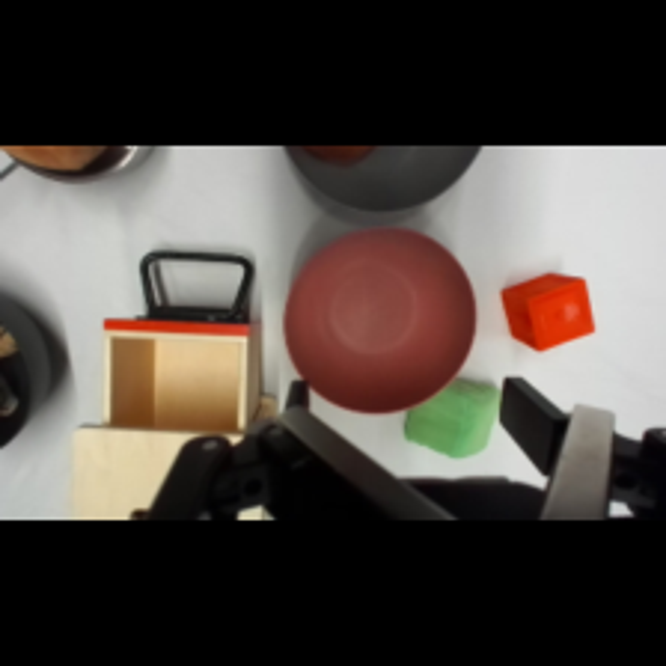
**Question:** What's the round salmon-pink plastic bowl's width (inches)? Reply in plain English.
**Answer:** The breadth of the round salmon-pink plastic bowl is about 6.8 in.

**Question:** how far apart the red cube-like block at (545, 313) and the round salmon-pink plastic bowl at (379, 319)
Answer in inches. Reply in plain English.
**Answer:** Taking depth into account, the red cube-like block at (545, 313) and the round salmon-pink plastic bowl at (379, 319) are 6.2 in apart.

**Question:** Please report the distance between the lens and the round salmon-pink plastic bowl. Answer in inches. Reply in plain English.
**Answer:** Measured from the camera, the round salmon-pink plastic bowl is 15.1 in away.

